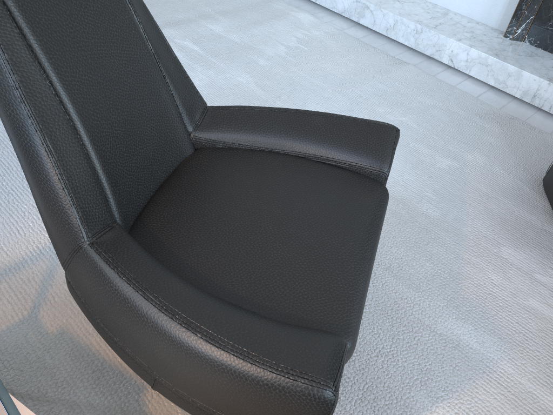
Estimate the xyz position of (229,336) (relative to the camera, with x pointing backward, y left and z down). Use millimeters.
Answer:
(-777, 76, 240)

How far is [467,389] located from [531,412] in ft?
0.52

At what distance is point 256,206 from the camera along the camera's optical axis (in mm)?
1104

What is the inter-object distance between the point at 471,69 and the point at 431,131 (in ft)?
2.11

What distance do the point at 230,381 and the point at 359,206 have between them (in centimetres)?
54

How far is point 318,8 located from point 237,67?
1.02 metres

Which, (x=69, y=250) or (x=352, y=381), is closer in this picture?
(x=69, y=250)

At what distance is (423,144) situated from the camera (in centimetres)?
203

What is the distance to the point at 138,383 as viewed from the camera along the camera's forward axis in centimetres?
113

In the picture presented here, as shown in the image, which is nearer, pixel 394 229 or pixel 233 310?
pixel 233 310

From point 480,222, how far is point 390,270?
1.50 ft

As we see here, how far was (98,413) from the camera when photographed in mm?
1075

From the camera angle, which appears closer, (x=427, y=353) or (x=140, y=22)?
(x=140, y=22)

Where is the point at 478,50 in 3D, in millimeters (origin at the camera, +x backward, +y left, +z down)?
(-2457, -1039, -707)

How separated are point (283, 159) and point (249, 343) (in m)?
0.58

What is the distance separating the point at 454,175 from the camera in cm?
189

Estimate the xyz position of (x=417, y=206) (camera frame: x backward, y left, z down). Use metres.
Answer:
(-1.72, -0.51, 0.07)

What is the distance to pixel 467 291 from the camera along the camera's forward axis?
145cm

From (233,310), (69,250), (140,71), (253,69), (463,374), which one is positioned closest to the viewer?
(233,310)

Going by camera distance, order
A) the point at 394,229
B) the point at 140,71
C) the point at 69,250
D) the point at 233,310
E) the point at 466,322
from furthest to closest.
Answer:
the point at 394,229
the point at 466,322
the point at 140,71
the point at 69,250
the point at 233,310

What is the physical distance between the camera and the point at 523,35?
2589 millimetres

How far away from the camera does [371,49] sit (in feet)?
8.75

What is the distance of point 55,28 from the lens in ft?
2.81
